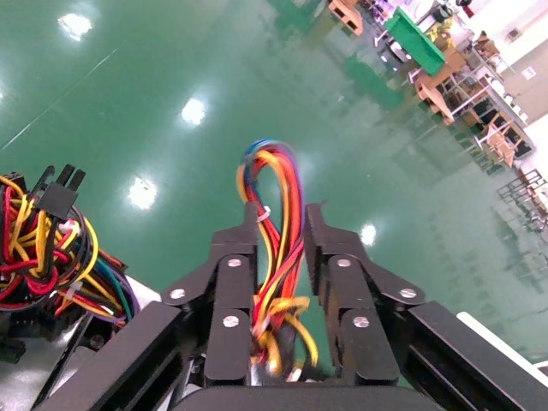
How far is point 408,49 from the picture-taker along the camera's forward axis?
5.33m

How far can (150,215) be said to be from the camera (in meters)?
1.41

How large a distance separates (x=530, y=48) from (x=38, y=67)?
6.72m

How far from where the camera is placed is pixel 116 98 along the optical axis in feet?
5.23

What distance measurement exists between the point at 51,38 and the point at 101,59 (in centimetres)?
20.3

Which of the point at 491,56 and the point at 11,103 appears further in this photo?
the point at 491,56

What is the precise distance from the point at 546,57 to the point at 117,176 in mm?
6616

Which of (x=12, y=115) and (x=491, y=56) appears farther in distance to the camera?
(x=491, y=56)

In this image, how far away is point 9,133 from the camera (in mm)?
1220

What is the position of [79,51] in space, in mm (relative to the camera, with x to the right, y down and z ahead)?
(-849, -670, 1587)

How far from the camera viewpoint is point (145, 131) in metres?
1.61

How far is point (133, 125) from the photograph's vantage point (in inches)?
62.37

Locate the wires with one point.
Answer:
(275, 184)

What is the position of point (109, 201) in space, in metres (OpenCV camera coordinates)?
(-0.599, -0.014, 1.329)

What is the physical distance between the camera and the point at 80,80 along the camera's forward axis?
152.1 centimetres

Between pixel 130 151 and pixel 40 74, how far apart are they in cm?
44.1

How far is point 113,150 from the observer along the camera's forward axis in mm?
1456
